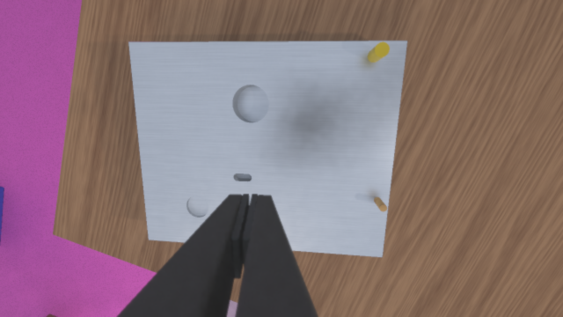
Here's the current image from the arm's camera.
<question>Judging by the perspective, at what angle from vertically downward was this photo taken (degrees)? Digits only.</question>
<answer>13</answer>
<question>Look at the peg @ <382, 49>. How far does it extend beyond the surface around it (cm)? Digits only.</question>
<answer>2</answer>
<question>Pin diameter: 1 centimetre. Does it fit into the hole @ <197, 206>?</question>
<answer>yes</answer>
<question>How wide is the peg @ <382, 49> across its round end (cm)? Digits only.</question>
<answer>1</answer>
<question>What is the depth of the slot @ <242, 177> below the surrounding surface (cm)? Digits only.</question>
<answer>1</answer>
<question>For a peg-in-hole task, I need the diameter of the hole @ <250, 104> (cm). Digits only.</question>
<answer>3</answer>
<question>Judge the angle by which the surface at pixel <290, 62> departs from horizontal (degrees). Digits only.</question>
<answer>0</answer>
